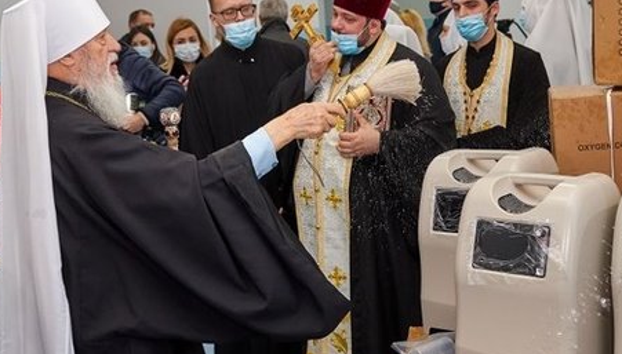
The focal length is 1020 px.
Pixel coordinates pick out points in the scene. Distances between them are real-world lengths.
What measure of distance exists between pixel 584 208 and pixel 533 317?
0.65 feet

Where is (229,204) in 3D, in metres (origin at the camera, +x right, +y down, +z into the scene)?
(-0.16, 0.06, 2.08)

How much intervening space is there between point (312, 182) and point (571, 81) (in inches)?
88.2

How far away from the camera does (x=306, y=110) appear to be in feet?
7.36

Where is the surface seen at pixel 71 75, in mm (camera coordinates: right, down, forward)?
(-522, -222, 2260)

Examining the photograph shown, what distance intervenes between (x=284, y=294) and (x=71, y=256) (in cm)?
45

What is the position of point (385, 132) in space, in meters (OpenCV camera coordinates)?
(0.23, -0.14, 3.18)

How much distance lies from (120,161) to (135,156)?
0.03 m

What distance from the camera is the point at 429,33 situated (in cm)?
828

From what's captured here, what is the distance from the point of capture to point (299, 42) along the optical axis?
4611 mm

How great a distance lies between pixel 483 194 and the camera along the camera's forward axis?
1796 millimetres

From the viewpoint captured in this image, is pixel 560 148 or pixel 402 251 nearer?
pixel 560 148

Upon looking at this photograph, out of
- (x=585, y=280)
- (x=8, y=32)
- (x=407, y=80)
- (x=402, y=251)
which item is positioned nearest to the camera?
(x=585, y=280)

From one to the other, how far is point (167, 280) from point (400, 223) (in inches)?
50.7

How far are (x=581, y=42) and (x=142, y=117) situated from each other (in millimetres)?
2370

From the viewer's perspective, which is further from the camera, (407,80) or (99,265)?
(407,80)

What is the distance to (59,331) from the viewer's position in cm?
206

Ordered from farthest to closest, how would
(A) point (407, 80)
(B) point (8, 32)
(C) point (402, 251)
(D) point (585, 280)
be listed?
(C) point (402, 251)
(A) point (407, 80)
(B) point (8, 32)
(D) point (585, 280)

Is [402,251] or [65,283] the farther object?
[402,251]

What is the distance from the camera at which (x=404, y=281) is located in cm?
327

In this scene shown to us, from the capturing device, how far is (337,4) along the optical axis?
329 cm

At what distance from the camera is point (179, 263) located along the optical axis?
208cm

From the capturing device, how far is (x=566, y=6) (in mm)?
5358
